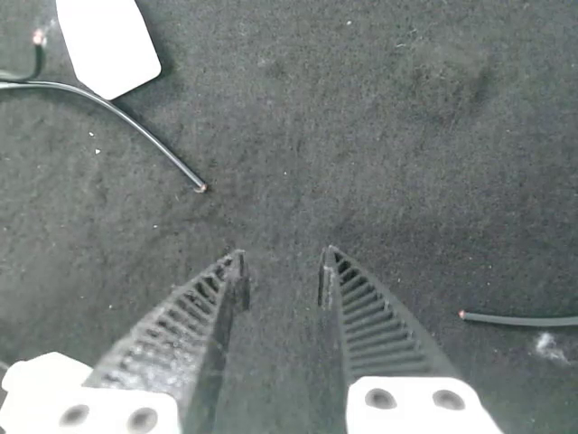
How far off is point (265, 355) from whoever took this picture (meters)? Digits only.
0.162
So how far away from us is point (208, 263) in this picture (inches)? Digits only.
6.7
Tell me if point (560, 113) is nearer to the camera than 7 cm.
no
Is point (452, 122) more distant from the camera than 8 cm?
yes
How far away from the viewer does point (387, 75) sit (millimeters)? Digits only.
167
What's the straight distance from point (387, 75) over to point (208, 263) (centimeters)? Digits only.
10.6
